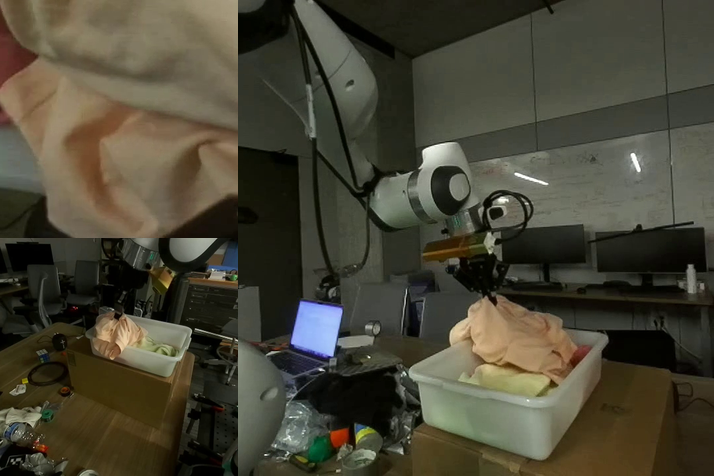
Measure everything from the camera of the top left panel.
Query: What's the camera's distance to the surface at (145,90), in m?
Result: About 0.173 meters
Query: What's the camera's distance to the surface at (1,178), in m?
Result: About 0.330 meters
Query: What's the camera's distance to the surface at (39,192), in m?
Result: About 0.330 meters
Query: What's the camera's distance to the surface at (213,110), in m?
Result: About 0.162 meters
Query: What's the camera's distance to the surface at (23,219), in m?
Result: About 0.989 meters
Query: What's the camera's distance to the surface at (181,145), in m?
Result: About 0.175 meters
